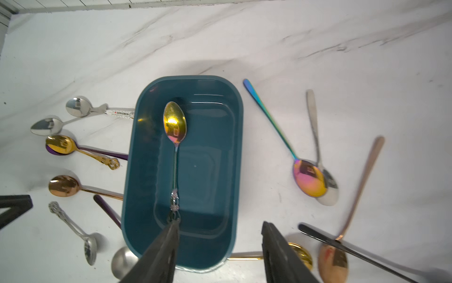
For the fingers to line up with the storage box near (212, 152), the hand should shift 1.4 cm to the left.
The along-axis distance from the fingertips to the storage box near (212, 152) works out to 17.8 cm.
